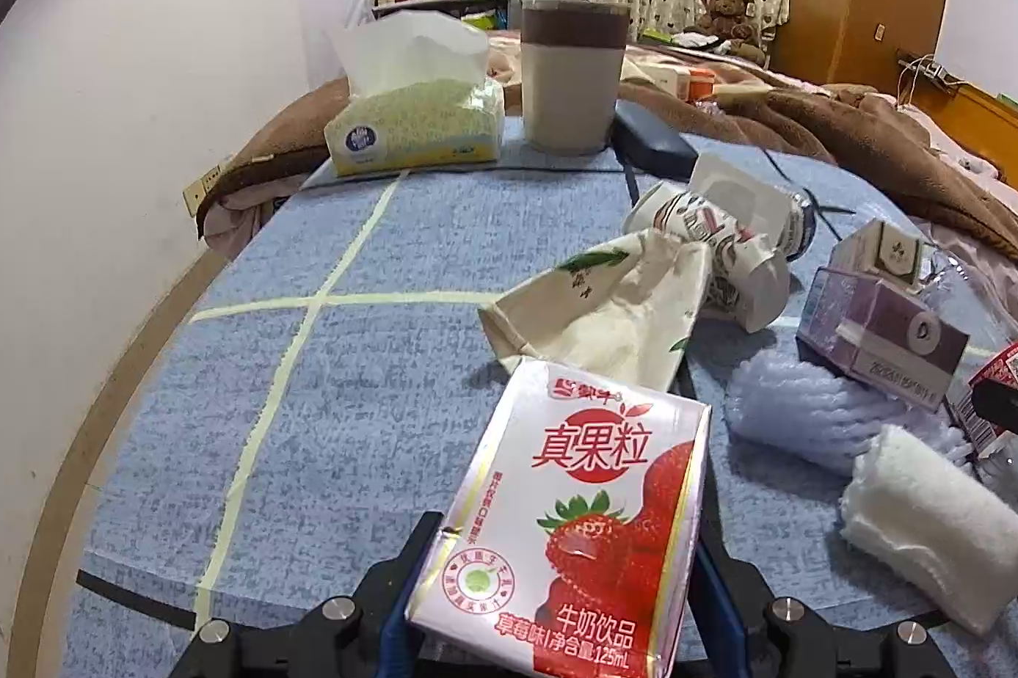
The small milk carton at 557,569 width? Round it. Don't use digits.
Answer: five centimetres
